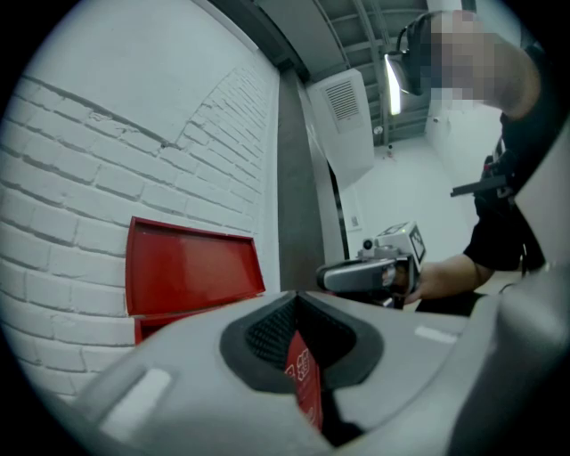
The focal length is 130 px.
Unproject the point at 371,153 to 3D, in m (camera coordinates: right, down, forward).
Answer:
(2.042, -1.774, 2.703)

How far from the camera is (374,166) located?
3.205m

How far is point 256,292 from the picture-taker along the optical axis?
0.441m

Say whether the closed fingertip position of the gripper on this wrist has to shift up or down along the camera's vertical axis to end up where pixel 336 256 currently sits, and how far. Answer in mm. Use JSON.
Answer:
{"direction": "down", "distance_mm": 90}

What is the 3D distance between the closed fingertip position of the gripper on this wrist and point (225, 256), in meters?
0.337

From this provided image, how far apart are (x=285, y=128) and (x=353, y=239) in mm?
2983

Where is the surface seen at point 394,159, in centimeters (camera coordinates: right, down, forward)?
(300.4, -187.4, 293.0)

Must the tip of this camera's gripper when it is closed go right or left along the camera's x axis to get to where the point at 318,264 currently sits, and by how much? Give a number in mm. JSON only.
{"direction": "right", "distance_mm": 104}

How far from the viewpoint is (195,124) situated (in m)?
0.354

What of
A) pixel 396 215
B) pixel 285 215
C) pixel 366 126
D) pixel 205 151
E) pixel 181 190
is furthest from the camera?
pixel 396 215

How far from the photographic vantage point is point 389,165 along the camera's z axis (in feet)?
9.796

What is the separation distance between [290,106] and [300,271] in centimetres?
118.8

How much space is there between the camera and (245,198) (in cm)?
52.4

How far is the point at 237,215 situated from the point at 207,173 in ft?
0.596

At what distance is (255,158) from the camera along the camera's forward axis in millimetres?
625

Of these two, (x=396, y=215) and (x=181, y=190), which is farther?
(x=396, y=215)

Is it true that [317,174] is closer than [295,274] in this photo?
No

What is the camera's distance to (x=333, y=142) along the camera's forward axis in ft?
8.280

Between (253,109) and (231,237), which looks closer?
(231,237)

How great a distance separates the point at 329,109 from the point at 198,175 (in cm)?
254.3

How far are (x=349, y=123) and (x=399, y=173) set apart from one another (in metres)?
2.032

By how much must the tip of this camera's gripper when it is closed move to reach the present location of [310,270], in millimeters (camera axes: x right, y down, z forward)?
(77, 108, 369)

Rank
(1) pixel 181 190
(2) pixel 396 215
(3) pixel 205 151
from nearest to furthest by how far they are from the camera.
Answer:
(1) pixel 181 190 < (3) pixel 205 151 < (2) pixel 396 215

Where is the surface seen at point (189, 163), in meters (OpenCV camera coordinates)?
(-0.301, -0.195, 0.336)

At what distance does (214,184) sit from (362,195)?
143.48 inches

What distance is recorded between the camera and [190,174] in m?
0.337

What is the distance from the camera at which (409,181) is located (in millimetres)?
2639
